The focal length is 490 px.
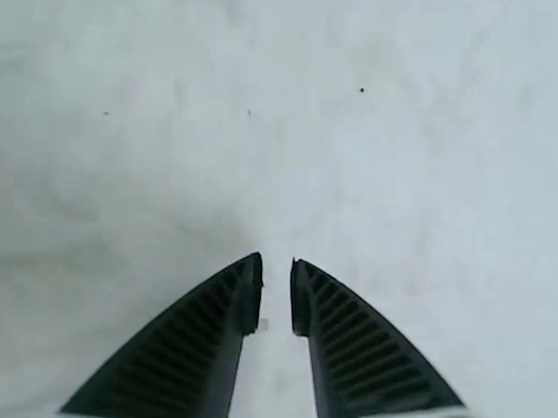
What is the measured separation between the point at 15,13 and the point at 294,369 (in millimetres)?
139

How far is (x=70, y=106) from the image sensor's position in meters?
0.146

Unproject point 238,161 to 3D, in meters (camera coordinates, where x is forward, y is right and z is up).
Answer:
(0.158, -0.013, 0.015)

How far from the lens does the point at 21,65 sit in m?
0.143

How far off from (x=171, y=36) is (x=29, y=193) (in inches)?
2.44

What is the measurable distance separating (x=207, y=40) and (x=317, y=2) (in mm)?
38

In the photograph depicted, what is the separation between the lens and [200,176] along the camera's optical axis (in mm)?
156

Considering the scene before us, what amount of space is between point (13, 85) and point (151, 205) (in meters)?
0.050

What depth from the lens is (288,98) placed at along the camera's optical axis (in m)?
0.160

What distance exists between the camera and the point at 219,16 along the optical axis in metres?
0.153

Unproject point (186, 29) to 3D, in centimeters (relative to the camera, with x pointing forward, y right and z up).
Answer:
(15.2, -2.8, 5.4)

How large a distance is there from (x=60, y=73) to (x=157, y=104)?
0.027 metres

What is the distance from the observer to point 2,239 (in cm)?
14.5

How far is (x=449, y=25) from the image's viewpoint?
6.86 inches

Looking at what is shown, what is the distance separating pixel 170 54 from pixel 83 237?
61mm

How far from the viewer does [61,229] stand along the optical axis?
0.486 feet

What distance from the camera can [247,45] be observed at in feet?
0.511

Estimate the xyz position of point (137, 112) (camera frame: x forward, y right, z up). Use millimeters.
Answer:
(150, -42, 29)
